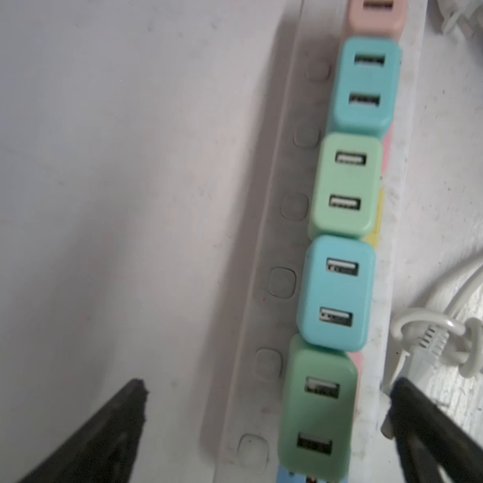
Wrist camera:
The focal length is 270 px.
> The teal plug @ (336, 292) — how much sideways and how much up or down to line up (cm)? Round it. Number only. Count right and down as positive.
3, -2
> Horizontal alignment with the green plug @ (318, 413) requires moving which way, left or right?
right
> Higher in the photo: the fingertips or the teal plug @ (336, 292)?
the teal plug @ (336, 292)
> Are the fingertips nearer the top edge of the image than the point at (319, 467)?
yes
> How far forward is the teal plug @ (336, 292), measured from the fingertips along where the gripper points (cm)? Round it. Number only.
2
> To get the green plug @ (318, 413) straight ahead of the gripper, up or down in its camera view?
down
